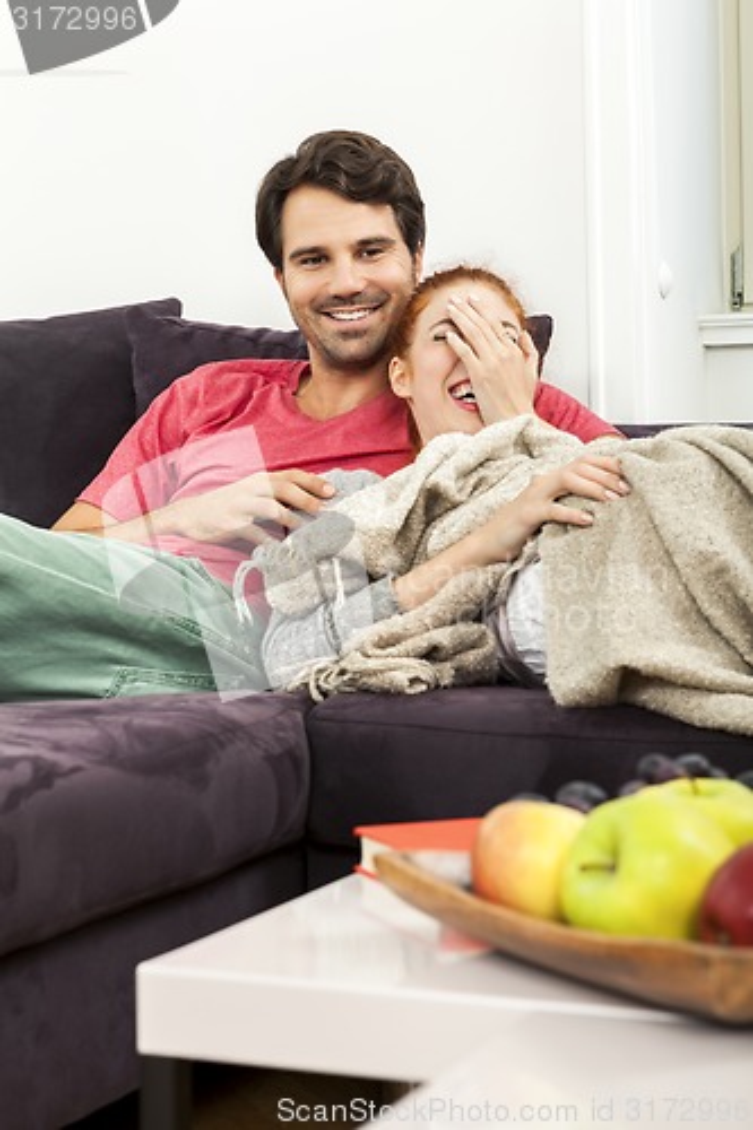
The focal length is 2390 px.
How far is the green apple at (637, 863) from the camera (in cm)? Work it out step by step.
Edges: (568, 850), (735, 850)
Actual span: about 6.9 cm
Span in pixels = 735 - 568 = 167 px
Distance = focal length * actual span / span in pixels = 2390 * 6.9 / 167 = 98.7 cm
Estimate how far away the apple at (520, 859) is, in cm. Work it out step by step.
Edges: (539, 799), (510, 909)
Actual span: about 5.1 cm
Span in pixels = sqrt((539 - 510)^2 + (909 - 799)^2) = 114 px
Distance = focal length * actual span / span in pixels = 2390 * 5.1 / 114 = 106.9 cm
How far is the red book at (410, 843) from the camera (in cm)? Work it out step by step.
Edges: (355, 833), (480, 821)
Actual span: about 6.5 cm
Span in pixels = sqrt((480 - 355)^2 + (833 - 821)^2) = 126 px
Distance = focal length * actual span / span in pixels = 2390 * 6.5 / 126 = 123.3 cm
